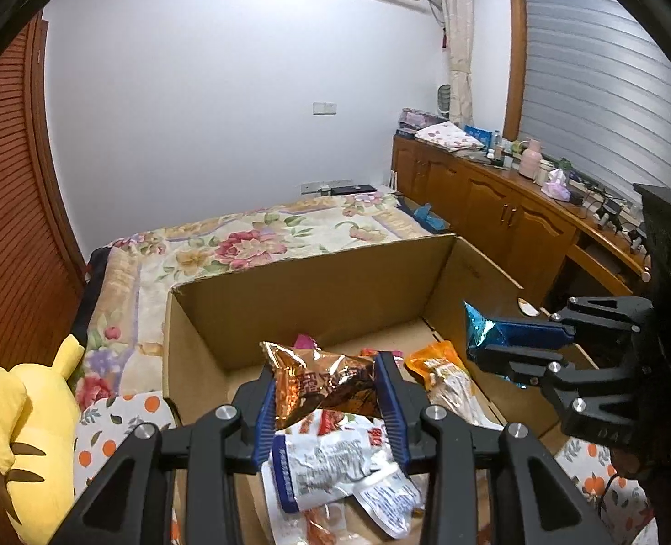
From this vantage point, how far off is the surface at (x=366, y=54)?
155.4 centimeters

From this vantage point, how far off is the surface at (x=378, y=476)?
18.9 centimeters

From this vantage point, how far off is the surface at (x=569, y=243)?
95.0 centimeters

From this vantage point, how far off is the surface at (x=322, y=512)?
15.9 centimeters

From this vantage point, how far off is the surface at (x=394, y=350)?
32.0 centimeters

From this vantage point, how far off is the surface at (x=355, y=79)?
166.0 centimeters

